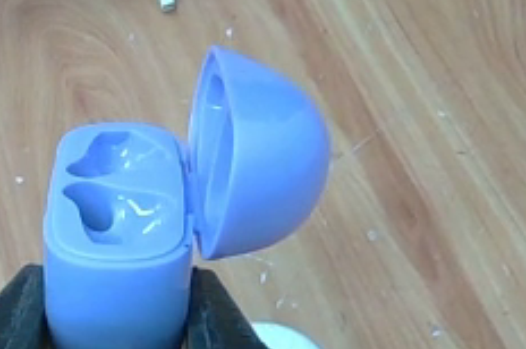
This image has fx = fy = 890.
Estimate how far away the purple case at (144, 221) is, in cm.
12.3
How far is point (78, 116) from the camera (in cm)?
34.6
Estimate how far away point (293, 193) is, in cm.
11.8
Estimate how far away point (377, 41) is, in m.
0.34
